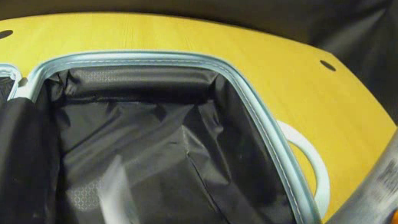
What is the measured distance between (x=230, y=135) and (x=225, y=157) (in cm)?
2.6

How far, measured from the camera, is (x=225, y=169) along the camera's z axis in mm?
243

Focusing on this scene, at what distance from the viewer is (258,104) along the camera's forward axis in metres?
0.249

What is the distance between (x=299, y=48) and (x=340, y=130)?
34.9cm

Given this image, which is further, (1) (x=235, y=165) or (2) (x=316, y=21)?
(2) (x=316, y=21)

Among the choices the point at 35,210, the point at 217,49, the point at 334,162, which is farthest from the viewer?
the point at 217,49

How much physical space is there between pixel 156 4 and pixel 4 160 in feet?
1.781

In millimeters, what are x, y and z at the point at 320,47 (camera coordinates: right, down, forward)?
(405, -255, 718)

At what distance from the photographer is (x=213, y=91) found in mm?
298

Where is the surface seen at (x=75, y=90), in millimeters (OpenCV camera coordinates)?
(-132, -31, 244)

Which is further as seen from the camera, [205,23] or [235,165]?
[205,23]

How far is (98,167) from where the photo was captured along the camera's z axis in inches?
8.19

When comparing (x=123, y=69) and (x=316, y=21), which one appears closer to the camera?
(x=123, y=69)

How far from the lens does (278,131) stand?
223 mm

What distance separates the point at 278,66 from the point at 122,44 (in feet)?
1.059

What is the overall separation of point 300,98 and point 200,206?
329 millimetres

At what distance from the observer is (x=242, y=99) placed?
0.262 m

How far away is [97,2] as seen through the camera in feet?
1.666

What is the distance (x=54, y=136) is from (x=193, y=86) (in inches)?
6.49

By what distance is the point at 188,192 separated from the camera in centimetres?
21.7

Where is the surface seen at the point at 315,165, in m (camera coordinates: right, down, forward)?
(0.162, 0.071, 0.301)

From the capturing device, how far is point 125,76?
10.15 inches

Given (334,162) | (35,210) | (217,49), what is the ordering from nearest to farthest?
(35,210), (334,162), (217,49)
